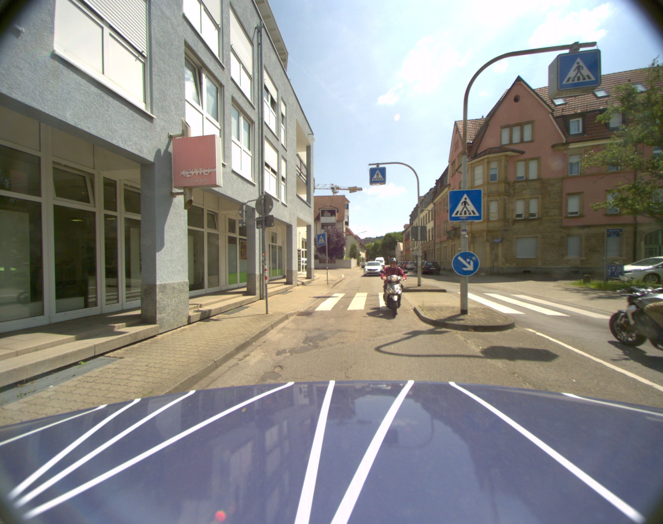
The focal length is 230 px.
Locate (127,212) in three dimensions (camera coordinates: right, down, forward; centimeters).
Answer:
(-841, -213, 953)

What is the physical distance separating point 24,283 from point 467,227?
85.1ft

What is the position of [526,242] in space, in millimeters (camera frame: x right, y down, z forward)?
(16984, -1903, 20395)

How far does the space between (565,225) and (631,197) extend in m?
8.22

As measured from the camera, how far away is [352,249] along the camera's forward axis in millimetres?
58595

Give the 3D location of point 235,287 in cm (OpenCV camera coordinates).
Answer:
(-412, 96, 989)

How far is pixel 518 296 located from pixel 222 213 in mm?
11103

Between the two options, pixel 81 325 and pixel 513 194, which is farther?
pixel 513 194

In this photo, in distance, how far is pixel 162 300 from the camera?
15.3 feet

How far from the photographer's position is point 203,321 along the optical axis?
575 centimetres

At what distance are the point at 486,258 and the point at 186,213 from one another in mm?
23595

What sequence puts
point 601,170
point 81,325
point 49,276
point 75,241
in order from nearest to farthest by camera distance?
point 81,325 < point 49,276 < point 75,241 < point 601,170

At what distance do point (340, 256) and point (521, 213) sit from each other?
27.2m

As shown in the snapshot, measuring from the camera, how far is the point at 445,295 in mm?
8530

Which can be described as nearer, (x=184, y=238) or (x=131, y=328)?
(x=131, y=328)

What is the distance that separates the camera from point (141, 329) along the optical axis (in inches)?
176

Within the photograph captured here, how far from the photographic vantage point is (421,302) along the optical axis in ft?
23.6

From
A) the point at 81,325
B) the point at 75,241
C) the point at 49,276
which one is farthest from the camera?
the point at 75,241

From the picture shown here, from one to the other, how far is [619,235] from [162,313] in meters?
29.6

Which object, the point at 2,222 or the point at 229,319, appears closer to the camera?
the point at 2,222

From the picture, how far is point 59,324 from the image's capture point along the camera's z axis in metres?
4.36

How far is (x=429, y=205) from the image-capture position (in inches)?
1577

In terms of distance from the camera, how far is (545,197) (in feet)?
64.7
